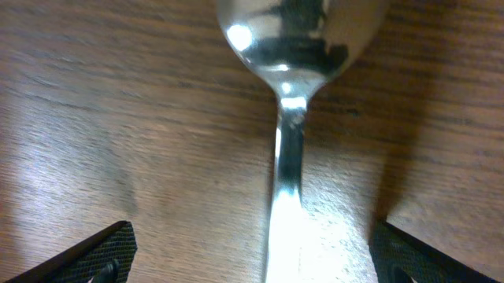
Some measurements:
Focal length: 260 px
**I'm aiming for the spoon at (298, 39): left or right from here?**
right

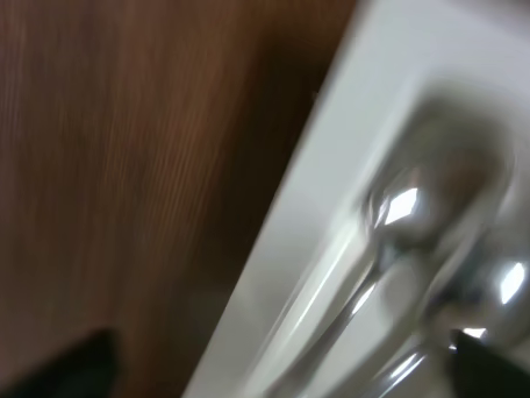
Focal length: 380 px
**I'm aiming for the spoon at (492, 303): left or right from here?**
right

